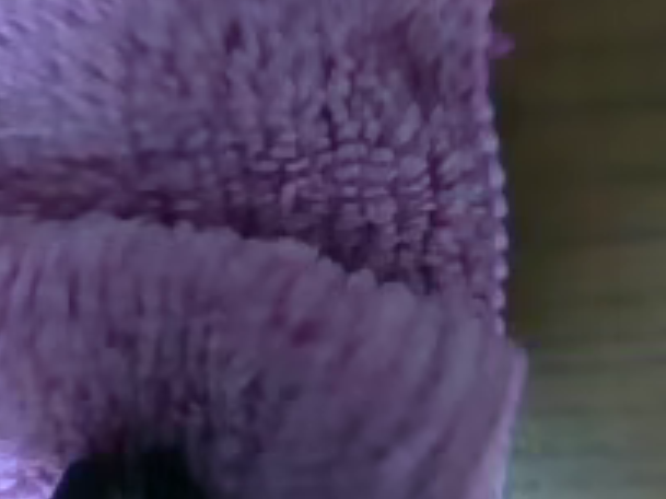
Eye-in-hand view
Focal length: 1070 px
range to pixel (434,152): 4 inches
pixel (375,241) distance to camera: 4 inches
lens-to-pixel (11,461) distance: 4 inches
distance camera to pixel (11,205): 4 inches
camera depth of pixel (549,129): 4 inches
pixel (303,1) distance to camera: 4 inches
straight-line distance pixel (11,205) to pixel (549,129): 2 inches
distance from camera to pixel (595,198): 4 inches
